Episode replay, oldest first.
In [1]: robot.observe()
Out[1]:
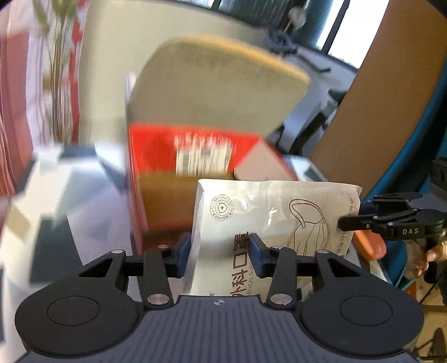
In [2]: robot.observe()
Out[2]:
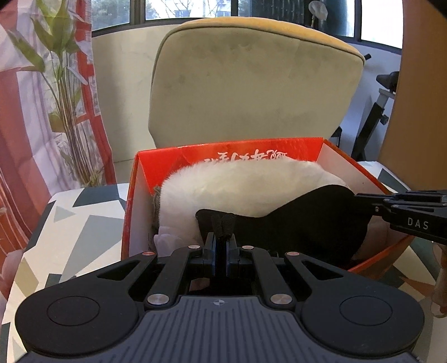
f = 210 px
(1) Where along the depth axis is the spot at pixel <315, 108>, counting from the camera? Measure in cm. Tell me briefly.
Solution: Somewhere near 36.1 centimeters.
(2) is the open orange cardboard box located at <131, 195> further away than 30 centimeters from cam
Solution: no
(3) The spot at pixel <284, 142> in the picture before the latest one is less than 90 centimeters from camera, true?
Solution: no
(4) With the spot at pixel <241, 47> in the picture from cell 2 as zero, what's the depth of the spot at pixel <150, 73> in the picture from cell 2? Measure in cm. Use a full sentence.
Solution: The spot at pixel <150, 73> in the picture from cell 2 is 97.7 centimeters farther back.
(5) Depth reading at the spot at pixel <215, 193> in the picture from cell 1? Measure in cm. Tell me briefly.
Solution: Somewhere near 15.1 centimeters.
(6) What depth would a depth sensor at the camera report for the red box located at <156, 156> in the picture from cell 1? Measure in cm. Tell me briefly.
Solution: Its depth is about 40.9 centimeters.
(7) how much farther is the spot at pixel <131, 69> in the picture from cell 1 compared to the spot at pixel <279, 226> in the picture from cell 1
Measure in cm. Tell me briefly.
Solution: 108.5 centimeters more distance.
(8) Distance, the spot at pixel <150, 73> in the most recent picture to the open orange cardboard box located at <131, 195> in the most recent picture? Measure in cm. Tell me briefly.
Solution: My estimate is 135.9 centimeters.
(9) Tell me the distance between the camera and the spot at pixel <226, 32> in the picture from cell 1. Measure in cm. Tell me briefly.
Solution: Around 133.9 centimeters.
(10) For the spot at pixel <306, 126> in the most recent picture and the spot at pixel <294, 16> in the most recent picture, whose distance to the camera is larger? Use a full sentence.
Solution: The spot at pixel <294, 16> in the most recent picture is the more distant one.
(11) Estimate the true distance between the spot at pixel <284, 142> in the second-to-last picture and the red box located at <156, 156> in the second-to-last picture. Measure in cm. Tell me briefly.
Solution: About 106.4 centimeters apart.
